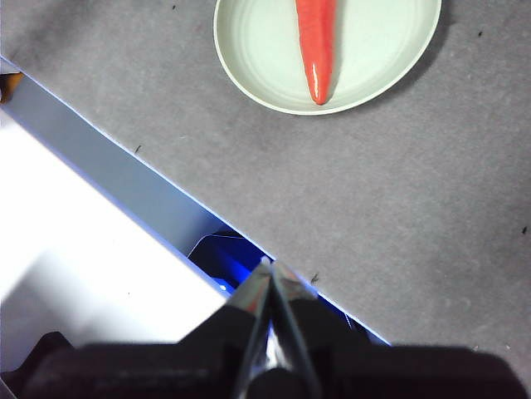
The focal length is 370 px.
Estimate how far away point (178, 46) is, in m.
0.390
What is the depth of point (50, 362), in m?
0.054
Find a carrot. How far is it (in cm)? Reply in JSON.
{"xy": [316, 12], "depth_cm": 32.0}
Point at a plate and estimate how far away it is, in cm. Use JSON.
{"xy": [382, 35], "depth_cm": 33.2}
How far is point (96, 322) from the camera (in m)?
0.360
